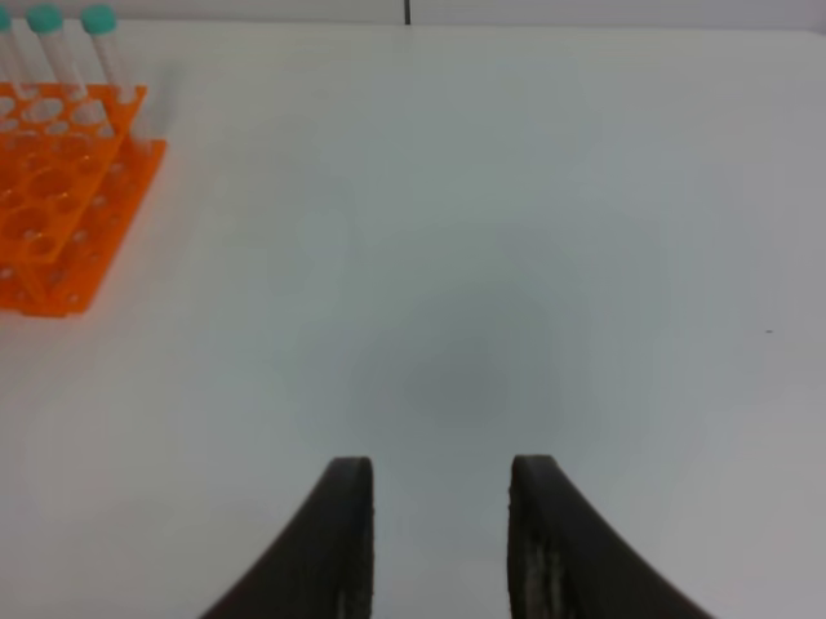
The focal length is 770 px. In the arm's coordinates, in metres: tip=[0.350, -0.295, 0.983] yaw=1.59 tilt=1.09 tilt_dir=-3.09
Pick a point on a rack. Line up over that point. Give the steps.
Rack: at (60, 182)
Where the gripper would land: below the picture
Gap right in the picture ≈ -0.217 m
Gap up in the picture ≈ 0.295 m
Picture right, in the arm's axes = (cos(yaw), sin(yaw)) = (cos(1.59), sin(1.59)) = (-0.019, 1.000)
Picture up, in the arm's axes = (-sin(yaw), cos(yaw)) = (-1.000, -0.019)
Move = gap right * picture right + gap up * picture up = -0.217 * (-0.019, 1.000) + 0.295 * (-1.000, -0.019) = (-0.291, -0.223) m
Goal = tip + move = (0.350, -0.295) + (-0.291, -0.223) = (0.059, -0.518) m
Length of the move = sqrt((-0.291)^2 + (-0.223)^2) = 0.367 m
Lined up before the move (within 0.02 m)? 0.367 >= 0.02, so no
